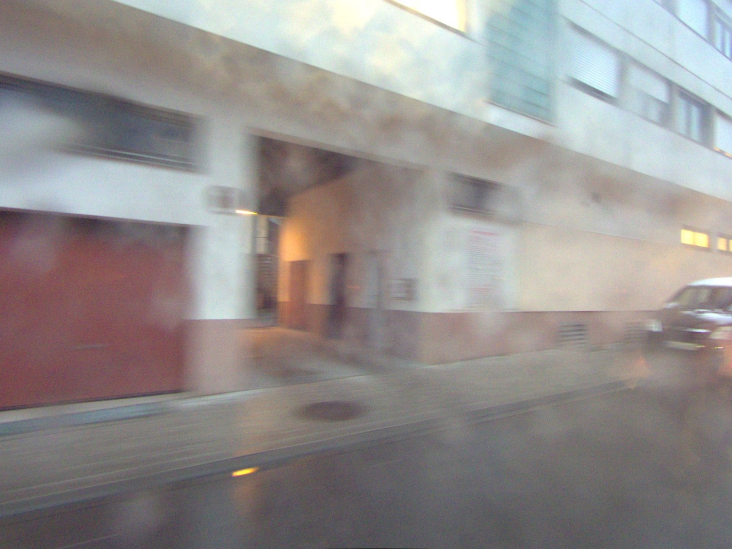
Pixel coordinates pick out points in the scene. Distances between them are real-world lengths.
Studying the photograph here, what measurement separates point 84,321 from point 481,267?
6.64 metres

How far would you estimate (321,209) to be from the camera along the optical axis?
39.0 ft

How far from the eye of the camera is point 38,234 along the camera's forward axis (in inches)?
206

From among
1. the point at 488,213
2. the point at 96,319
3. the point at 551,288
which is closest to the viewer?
the point at 96,319

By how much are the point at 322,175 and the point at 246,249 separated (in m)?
5.71

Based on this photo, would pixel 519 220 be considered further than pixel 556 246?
No

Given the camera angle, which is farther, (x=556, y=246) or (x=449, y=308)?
(x=556, y=246)

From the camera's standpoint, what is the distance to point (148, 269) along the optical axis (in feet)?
19.2

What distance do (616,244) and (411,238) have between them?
633 cm

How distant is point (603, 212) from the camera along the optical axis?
1121 cm

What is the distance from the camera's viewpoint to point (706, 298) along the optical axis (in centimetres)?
788

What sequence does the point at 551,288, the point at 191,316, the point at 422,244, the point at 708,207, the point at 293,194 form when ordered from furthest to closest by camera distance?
the point at 708,207 > the point at 293,194 > the point at 551,288 > the point at 422,244 > the point at 191,316

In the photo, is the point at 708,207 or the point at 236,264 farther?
the point at 708,207

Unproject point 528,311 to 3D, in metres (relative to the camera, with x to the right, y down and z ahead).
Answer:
(3.50, 0.77, 9.57)

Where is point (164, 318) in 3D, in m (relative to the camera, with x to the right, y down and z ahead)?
(-2.63, 0.56, 5.97)

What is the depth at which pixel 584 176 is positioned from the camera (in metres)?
10.7

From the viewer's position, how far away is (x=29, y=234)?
5201 mm

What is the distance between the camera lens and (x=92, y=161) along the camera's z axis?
17.4 ft

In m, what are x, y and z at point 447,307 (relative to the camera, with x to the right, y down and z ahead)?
(1.54, 0.59, 8.39)

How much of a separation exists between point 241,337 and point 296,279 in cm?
691

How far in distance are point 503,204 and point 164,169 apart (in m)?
6.82

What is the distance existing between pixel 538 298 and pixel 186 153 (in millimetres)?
7459

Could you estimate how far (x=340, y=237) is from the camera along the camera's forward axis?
11006mm
